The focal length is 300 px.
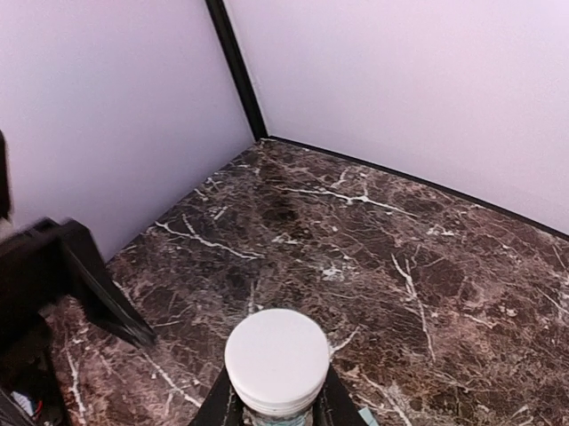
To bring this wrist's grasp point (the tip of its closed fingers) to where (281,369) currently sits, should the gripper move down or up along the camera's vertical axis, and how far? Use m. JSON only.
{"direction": "up", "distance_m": 0.018}

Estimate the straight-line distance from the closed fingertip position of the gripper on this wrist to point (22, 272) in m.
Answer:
0.145

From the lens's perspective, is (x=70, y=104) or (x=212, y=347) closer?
(x=212, y=347)

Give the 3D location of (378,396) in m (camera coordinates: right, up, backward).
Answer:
(0.115, -0.205, -0.287)

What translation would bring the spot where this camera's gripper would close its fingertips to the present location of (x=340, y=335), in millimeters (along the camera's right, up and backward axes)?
(80, -101, -263)

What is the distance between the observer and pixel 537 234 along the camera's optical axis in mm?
358

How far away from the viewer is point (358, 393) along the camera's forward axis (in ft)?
0.973

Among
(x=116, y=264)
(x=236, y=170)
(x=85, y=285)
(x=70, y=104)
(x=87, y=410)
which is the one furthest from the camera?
(x=236, y=170)

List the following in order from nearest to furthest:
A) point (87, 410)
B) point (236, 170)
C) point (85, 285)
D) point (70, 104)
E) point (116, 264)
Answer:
point (85, 285) < point (87, 410) < point (70, 104) < point (116, 264) < point (236, 170)

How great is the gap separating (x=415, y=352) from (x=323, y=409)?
0.312 metres

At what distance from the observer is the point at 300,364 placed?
0.061 m

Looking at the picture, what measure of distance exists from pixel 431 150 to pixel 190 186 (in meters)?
0.547

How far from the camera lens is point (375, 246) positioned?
441mm

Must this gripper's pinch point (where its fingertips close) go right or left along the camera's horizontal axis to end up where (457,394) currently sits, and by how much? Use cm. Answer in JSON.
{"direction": "right", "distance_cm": 20.2}

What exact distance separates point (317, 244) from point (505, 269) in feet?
0.958

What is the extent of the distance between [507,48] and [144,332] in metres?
0.490

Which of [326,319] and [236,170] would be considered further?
[236,170]

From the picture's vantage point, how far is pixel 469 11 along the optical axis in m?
0.288

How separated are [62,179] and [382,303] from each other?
603 mm

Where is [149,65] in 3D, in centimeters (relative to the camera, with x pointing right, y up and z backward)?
(-26.5, 31.3, -55.3)

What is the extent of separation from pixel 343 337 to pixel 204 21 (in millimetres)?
695

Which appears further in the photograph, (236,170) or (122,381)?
(236,170)

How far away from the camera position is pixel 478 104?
1.206ft

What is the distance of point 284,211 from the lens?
550mm

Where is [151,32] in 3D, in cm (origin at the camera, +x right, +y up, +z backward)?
(-26.0, 37.9, -52.4)

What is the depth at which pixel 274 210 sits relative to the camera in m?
0.560

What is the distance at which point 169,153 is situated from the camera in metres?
0.661
